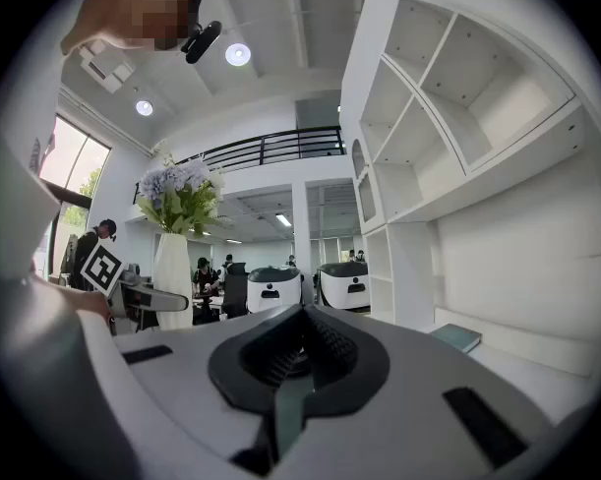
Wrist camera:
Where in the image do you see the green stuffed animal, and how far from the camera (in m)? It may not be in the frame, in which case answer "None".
None
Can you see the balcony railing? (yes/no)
Yes
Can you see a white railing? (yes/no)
No
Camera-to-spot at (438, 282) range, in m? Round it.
Approximately 0.6 m.
